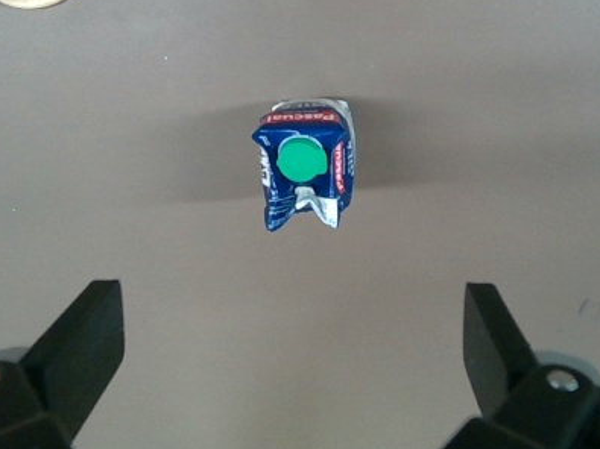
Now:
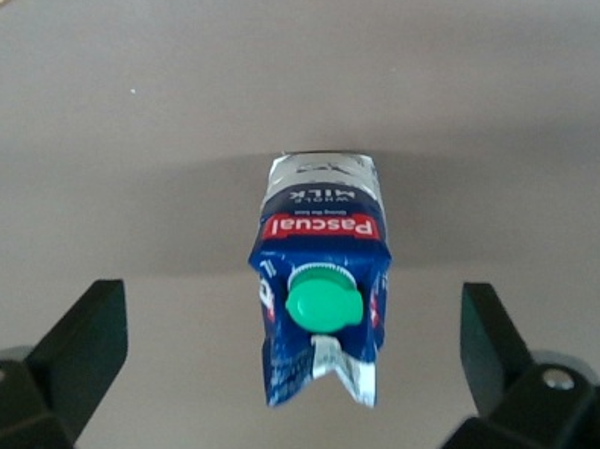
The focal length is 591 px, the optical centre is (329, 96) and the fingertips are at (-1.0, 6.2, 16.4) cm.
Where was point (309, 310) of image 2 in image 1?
[292, 165]
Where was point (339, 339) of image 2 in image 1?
[313, 187]
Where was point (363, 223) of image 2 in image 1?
[328, 115]
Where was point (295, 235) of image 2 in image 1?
[282, 122]
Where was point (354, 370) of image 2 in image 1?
[323, 205]
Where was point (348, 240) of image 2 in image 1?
[317, 123]
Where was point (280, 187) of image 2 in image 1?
[275, 111]
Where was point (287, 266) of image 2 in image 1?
[277, 139]
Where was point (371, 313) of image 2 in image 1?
[334, 165]
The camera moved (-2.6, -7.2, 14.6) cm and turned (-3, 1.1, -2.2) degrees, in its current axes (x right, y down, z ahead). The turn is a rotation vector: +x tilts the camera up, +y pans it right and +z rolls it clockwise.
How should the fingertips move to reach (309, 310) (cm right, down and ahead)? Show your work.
Match in image 1: (292, 165)
Lens distortion: small
With the camera's turn undone = (292, 165) rotated by (3, -1.1, 2.2) degrees = (279, 132)
Parallax in y = 132 − 310 = -178 px
Pixels from centre = 132 − 96 = 36 px
Depth = (focal length × move down − pixels from centre × move ahead) / parallax = (591 × (-7.2) − 36 × 14.6) / (-178) = (-4255.2 − 525.6) / (-178) = -4780.8 / (-178) = 26.9 cm
Right of the camera = (x − centre x) × depth / focal length = (309 − 329) × 26.9 / 591 = -0.9 cm
Down from the camera = (y − centre y) × depth / focal length = (310 − 96) × 26.9 / 591 = 9.7 cm
From the fingertips = (right, down, depth) − fingertips = (-0.9, 9.7, 26.9) − (-1.0, 6.2, 16.4) = (0.1, 3.5, 10.5) cm
Between the fingers? no
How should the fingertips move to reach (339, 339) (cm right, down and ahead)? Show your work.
Match in image 1: (313, 187)
Lens distortion: small
With the camera's turn undone = (313, 187) rotated by (3, -1.1, 2.2) degrees = (299, 155)
Parallax in y = 155 − 339 = -184 px
Pixels from centre = 155 − 96 = 59 px
Depth = (focal length × move down − pixels from centre × move ahead) / parallax = (591 × (-7.2) − 59 × 14.6) / (-184) = (-4255.2 − 861.4) / (-184) = -5116.6 / (-184) = 27.8 cm
Right of the camera = (x − centre x) × depth / focal length = (339 − 329) × 27.8 / 591 = 0.5 cm
Down from the camera = (y − centre y) × depth / focal length = (339 − 96) × 27.8 / 591 = 11.4 cm
From the fingertips = (right, down, depth) − fingertips = (0.5, 11.4, 27.8) − (-1.0, 6.2, 16.4) = (1.5, 5.2, 11.4) cm
Between the fingers? no
